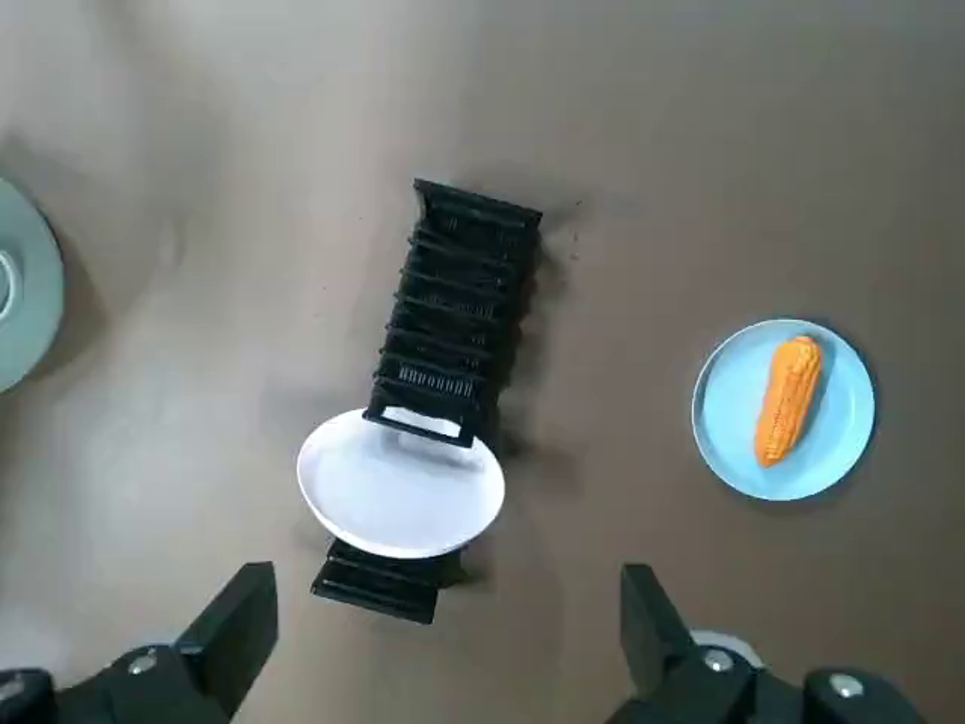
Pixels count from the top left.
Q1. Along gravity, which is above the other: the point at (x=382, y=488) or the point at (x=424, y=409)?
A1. The point at (x=382, y=488)

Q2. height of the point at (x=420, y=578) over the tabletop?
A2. 2 inches

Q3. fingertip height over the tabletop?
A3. 18 inches

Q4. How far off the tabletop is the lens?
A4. 24 inches

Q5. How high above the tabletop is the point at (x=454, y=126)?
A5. 0 inches

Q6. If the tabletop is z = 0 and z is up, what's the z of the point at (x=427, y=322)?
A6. 1 inch

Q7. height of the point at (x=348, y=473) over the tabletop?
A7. 3 inches

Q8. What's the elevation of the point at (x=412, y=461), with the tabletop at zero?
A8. 2 inches

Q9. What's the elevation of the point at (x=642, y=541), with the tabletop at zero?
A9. 0 inches

